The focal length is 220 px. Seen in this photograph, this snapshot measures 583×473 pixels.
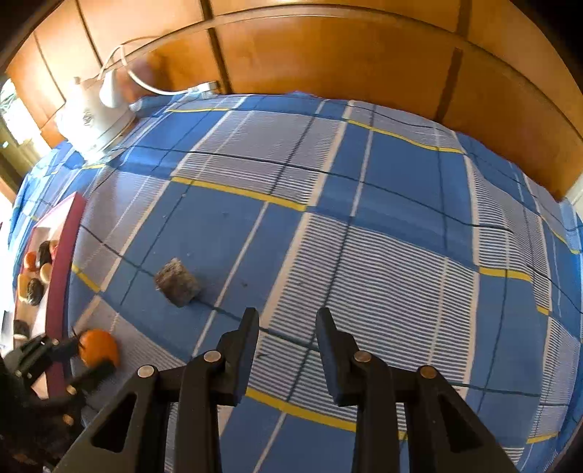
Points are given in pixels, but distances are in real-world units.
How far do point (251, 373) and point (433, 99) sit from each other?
0.424 m

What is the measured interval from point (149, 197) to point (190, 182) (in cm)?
5.7

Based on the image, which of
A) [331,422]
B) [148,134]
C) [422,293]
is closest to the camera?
[331,422]

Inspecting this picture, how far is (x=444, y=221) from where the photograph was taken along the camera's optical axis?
0.180 m

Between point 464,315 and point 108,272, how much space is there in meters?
0.351

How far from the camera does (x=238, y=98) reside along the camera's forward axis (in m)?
0.310

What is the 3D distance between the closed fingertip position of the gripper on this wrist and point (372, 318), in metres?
0.067

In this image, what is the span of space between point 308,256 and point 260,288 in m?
0.045

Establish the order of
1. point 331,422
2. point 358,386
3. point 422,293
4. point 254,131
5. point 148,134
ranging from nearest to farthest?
point 358,386
point 331,422
point 422,293
point 254,131
point 148,134

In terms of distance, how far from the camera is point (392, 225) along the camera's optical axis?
183mm

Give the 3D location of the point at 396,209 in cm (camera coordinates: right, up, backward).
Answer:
(10.3, 4.1, -18.9)

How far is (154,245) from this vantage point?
0.647ft

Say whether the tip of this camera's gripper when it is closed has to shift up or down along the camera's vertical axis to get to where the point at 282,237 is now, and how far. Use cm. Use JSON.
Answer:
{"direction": "up", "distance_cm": 5.1}

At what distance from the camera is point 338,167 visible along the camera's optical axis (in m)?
0.216

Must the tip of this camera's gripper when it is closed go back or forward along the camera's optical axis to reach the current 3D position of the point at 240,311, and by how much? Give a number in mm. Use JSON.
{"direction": "forward", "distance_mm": 34}

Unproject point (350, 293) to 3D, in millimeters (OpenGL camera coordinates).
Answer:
(48, -30, -163)

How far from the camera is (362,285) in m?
0.165

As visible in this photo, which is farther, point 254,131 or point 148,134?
point 148,134

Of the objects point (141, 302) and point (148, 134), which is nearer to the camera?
point (141, 302)

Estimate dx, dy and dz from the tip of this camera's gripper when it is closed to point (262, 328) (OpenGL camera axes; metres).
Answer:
(-0.019, -0.018, -0.027)

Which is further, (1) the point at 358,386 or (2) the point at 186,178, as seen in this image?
(2) the point at 186,178

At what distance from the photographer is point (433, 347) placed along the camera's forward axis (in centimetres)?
13.6

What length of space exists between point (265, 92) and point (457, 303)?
0.430 meters

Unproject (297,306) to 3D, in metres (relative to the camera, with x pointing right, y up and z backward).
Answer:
(0.008, -0.039, -0.162)

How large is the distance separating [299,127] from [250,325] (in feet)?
0.814

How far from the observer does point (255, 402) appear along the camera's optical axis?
5.18 inches

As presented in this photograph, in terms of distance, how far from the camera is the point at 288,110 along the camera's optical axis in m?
0.273
